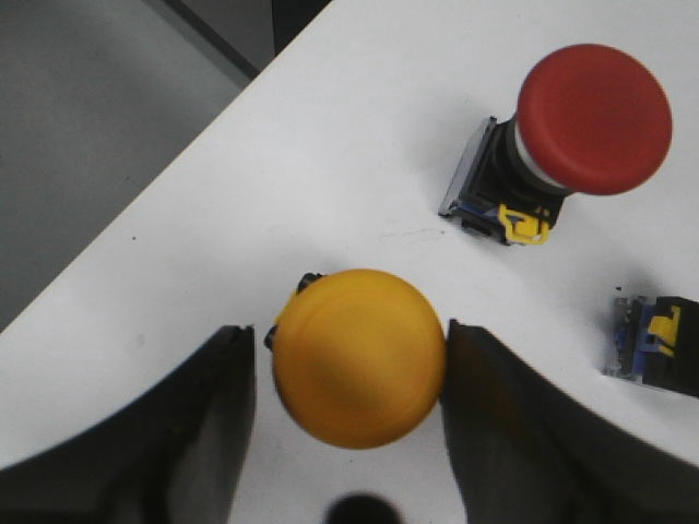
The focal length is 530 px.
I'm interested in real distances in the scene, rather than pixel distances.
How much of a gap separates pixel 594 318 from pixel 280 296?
11.7cm

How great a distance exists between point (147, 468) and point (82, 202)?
0.942m

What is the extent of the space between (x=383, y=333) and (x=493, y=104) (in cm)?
12.6

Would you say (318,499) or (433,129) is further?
(433,129)

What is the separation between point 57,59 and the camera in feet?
3.068

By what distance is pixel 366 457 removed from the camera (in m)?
0.186

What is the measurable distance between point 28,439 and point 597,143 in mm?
192

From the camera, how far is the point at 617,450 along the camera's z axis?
73 millimetres

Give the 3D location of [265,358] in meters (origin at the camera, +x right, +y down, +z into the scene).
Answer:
(-0.029, 0.042, 0.187)

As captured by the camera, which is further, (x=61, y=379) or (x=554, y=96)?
(x=61, y=379)

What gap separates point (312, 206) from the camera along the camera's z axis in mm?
196

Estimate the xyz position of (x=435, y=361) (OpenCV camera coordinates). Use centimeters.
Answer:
(1.9, 2.7, 11.8)

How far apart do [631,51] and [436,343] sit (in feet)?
0.550

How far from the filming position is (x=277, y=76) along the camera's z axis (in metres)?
0.201

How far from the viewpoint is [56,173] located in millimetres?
905

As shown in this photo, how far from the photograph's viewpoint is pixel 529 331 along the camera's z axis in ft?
0.648

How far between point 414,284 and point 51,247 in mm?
861

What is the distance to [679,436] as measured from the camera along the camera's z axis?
0.649 ft

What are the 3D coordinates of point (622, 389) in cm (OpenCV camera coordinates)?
(10.0, 5.6, 19.8)

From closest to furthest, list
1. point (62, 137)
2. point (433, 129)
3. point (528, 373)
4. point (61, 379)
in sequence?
point (528, 373)
point (61, 379)
point (433, 129)
point (62, 137)

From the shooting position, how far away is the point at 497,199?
16.4cm

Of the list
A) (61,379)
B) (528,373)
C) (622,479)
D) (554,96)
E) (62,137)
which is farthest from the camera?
(62,137)

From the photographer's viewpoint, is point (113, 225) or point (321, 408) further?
point (113, 225)
